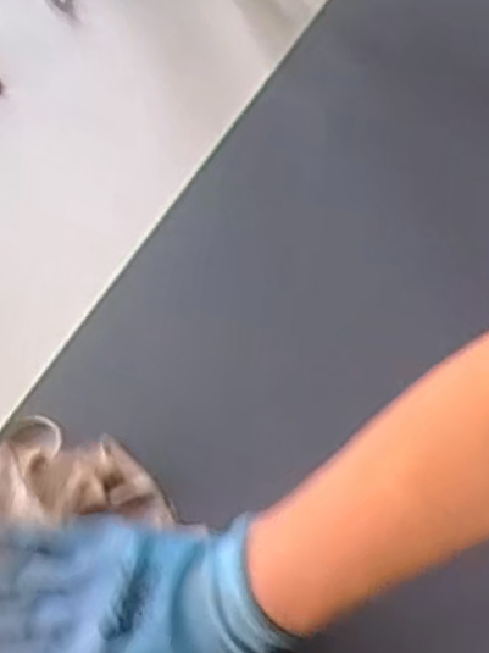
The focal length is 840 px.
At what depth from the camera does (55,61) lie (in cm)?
70.6

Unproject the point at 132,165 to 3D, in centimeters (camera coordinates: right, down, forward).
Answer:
(-9.0, -12.9, 69.9)

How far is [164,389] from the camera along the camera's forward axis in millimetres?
701

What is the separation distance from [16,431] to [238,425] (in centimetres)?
23.3

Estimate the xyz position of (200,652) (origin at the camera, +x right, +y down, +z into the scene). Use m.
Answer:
(-0.021, 0.156, 0.394)

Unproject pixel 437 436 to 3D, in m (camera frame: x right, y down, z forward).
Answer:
(0.082, 0.047, 0.351)

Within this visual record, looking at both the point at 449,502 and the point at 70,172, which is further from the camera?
the point at 70,172

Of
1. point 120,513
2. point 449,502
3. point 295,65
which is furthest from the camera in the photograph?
point 295,65

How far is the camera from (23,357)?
2.425ft

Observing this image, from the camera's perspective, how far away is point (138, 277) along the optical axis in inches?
26.39

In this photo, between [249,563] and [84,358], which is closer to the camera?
[249,563]

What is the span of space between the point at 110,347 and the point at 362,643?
1.122 feet

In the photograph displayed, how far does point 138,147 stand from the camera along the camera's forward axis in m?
0.70

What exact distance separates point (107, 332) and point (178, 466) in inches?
5.10

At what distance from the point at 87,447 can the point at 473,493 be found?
25.3 cm

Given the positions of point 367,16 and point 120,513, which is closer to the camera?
point 120,513

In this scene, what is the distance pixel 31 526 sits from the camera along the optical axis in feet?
1.53

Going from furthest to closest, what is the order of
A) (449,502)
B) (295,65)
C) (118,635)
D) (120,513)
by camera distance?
(295,65), (120,513), (118,635), (449,502)

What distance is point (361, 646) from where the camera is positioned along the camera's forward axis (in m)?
0.43

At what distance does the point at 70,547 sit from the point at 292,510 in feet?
0.43

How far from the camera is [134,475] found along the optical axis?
487mm

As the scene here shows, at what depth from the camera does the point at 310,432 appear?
2.356 feet

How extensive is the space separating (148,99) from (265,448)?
302 millimetres
